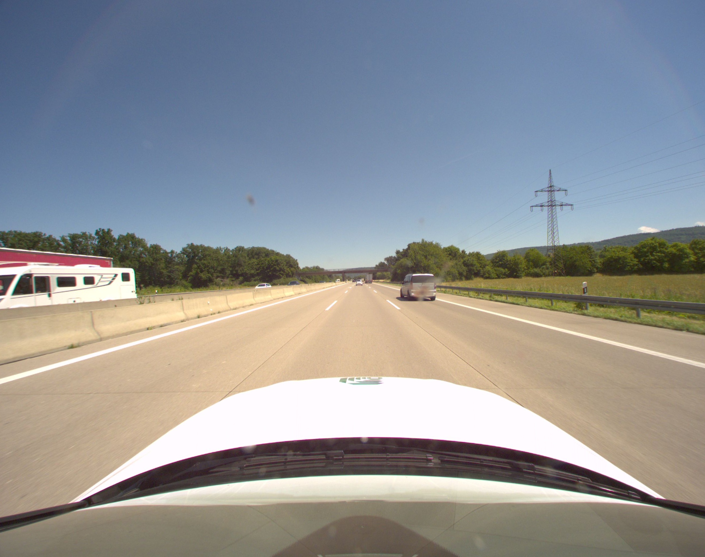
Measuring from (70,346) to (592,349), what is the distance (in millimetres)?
11650

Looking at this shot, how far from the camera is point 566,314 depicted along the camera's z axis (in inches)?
414

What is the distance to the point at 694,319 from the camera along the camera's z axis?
8.65 metres

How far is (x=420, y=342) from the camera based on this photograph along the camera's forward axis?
6.27 meters

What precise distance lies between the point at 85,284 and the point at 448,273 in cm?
7549

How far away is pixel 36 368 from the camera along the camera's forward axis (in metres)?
4.82

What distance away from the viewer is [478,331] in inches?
297

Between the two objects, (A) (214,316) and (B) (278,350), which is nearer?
(B) (278,350)

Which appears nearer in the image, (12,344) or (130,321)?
(12,344)

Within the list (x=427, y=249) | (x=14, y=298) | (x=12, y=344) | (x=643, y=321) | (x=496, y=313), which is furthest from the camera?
(x=427, y=249)

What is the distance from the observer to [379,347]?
5911mm

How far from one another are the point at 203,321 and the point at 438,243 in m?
75.9

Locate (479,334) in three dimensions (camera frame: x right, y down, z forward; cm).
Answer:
(323, 152, 700)

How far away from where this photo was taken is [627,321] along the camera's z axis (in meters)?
8.72

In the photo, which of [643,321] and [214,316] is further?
[214,316]

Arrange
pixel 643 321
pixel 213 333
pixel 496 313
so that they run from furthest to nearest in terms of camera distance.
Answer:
pixel 496 313 > pixel 643 321 > pixel 213 333

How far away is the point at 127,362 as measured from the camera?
501 centimetres

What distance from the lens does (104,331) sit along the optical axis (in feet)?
23.5

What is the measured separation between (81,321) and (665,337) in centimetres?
1449

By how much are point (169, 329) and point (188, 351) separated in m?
3.73

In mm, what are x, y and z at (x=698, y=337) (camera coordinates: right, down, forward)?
(8321, 1459, 6445)

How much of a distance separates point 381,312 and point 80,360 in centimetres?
961

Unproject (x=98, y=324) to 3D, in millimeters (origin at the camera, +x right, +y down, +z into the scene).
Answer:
(-6992, 1257, 7107)
